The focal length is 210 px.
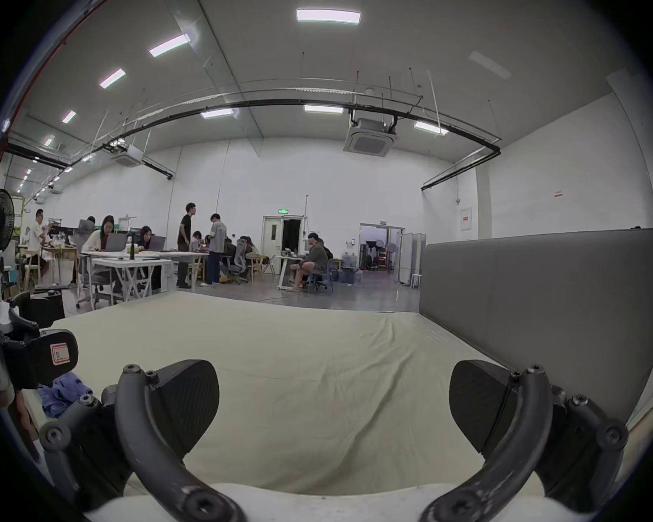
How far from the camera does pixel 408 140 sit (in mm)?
6348

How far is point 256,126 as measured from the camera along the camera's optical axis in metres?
6.023

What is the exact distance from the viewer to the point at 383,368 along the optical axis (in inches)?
24.87

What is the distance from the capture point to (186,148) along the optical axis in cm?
675.1

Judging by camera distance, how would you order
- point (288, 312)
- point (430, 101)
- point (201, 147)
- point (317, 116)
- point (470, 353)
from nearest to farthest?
1. point (470, 353)
2. point (288, 312)
3. point (430, 101)
4. point (317, 116)
5. point (201, 147)

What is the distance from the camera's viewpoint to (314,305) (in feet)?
11.791

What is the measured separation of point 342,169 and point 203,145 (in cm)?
595.6

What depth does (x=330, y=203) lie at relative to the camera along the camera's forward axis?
719.0 cm

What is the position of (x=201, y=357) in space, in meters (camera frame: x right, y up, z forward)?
(-0.434, -0.332, 0.575)

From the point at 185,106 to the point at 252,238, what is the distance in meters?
5.159

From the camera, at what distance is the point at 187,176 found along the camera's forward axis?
22.355ft

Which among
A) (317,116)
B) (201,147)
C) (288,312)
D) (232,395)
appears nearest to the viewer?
(232,395)

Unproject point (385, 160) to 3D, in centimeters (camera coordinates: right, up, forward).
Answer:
(228.6, 391.9, 718.2)

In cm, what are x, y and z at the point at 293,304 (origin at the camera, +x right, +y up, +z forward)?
(-56.5, -75.2, 347.5)

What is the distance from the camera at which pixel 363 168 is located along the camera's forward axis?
717.2cm

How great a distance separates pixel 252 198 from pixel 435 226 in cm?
708.3

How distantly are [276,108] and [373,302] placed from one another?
631.4 cm

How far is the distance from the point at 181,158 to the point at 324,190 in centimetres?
648.8

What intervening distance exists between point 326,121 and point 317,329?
23.184 ft

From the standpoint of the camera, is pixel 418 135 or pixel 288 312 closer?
pixel 288 312

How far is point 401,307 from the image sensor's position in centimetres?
381.5

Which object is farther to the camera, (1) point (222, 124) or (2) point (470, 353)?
(1) point (222, 124)

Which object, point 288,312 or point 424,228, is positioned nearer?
point 288,312
